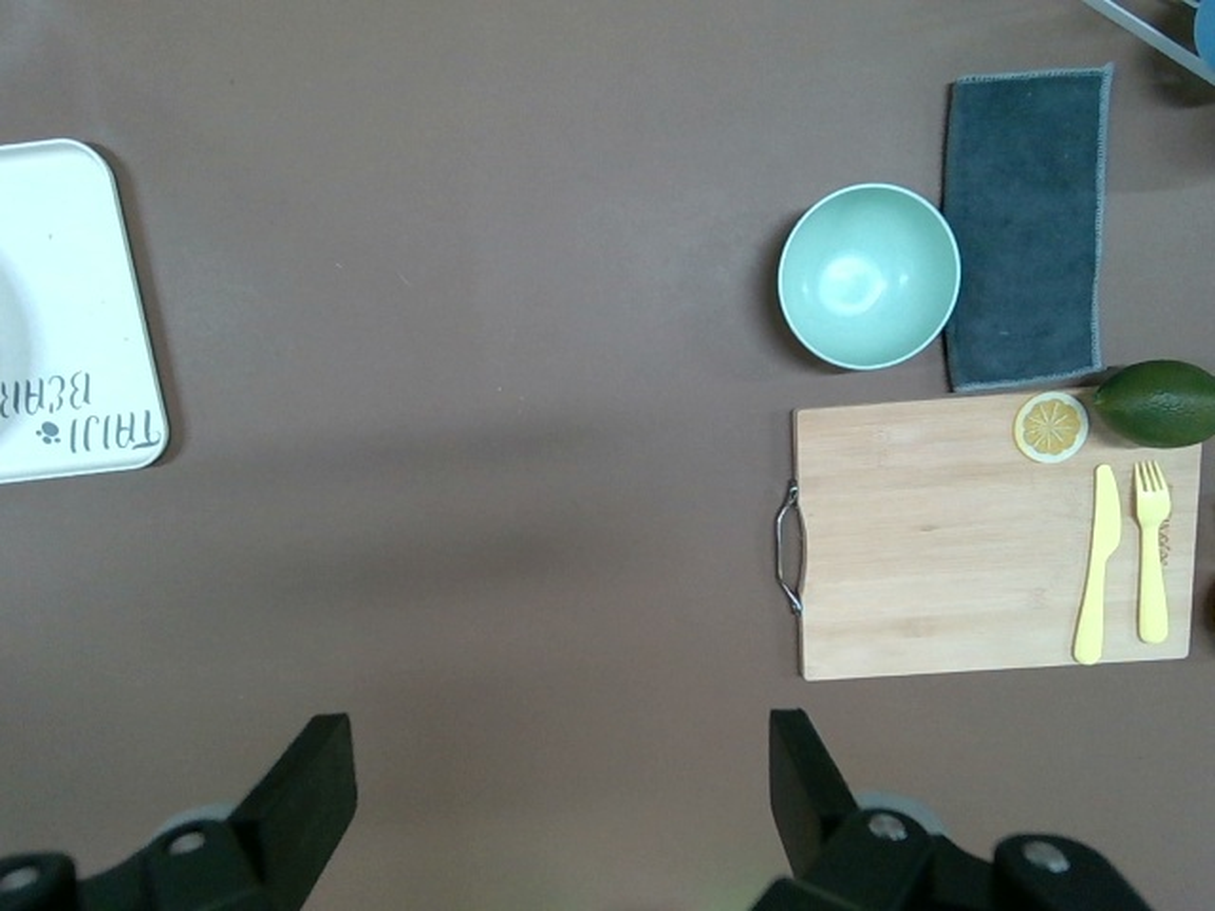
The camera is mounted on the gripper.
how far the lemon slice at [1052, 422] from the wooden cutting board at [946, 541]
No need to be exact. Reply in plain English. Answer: roughly 0.13 m
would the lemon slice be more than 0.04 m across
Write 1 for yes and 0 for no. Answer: 1
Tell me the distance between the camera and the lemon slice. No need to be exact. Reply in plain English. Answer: That's 0.59 m.
